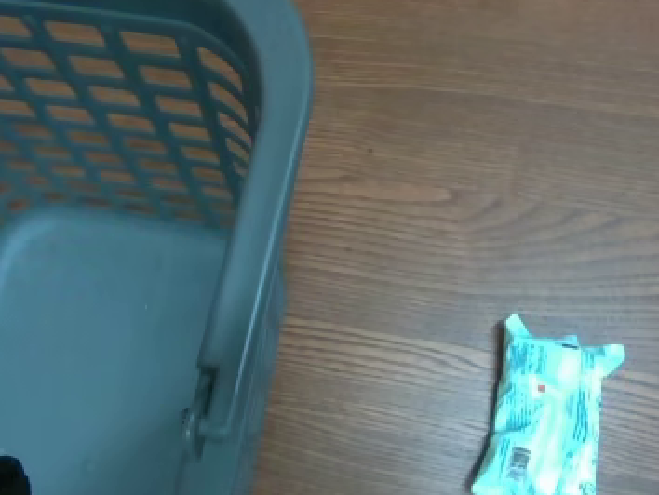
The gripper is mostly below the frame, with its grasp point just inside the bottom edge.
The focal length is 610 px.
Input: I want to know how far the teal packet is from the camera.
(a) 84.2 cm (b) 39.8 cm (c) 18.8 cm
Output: b
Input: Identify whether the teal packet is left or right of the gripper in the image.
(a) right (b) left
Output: a
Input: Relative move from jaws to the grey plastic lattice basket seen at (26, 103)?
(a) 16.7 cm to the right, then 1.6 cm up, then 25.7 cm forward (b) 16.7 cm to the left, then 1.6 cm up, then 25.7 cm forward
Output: b
